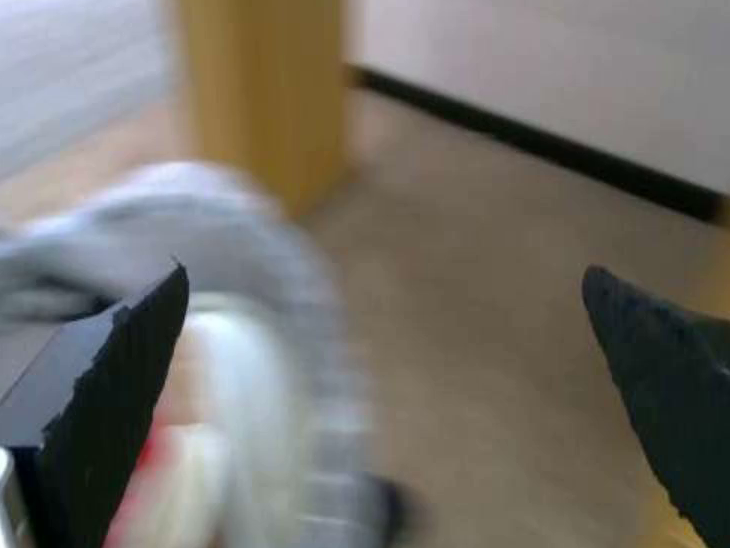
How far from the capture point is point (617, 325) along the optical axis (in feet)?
0.358

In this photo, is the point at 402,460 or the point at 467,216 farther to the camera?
the point at 467,216

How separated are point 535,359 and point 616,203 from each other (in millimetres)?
403

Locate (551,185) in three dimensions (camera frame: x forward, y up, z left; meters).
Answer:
(1.034, 0.139, -0.390)

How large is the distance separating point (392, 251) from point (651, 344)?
0.805 m

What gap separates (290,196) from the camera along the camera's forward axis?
2.882ft

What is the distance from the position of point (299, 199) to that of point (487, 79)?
528 millimetres

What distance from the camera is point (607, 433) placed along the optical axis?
2.183ft

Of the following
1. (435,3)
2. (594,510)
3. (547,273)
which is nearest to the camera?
(594,510)

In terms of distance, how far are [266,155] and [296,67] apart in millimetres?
118

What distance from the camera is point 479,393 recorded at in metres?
0.707

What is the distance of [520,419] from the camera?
0.680 metres

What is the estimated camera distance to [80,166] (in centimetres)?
110.2

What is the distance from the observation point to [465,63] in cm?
116.3

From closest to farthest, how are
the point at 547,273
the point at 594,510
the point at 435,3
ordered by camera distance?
the point at 594,510
the point at 547,273
the point at 435,3

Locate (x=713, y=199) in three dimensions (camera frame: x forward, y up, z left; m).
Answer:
(0.943, 0.106, -0.664)

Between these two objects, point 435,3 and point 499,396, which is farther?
point 435,3

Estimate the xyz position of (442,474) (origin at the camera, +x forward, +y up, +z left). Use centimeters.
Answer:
(62.9, -19.5, -10.0)

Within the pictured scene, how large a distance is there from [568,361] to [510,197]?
0.341m

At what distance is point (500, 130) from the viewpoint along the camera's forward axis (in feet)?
3.804

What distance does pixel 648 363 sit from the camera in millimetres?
99

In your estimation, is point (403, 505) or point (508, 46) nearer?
point (403, 505)

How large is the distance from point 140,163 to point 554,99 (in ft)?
3.082
